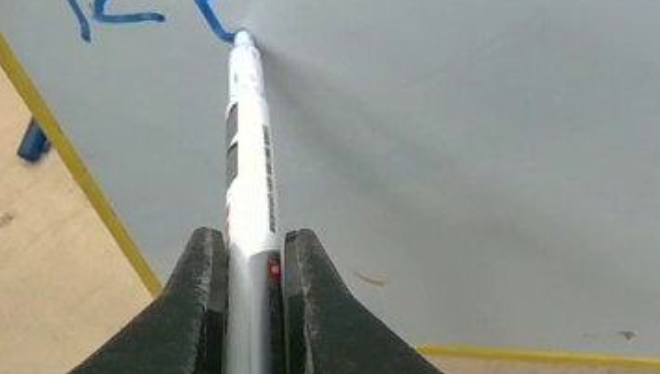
### From where the camera sits, does the surface at x=138, y=291 lie nearer than the surface at x=363, y=348?
No

### Tell me how far it is between the whiteboard at pixel x=657, y=58 and the marker at pixel x=250, y=168. Answer in centimetres. Leave out the unit.
9.2

### is the marker at pixel x=250, y=168 behind the surface at x=551, y=110 depth-wise
No

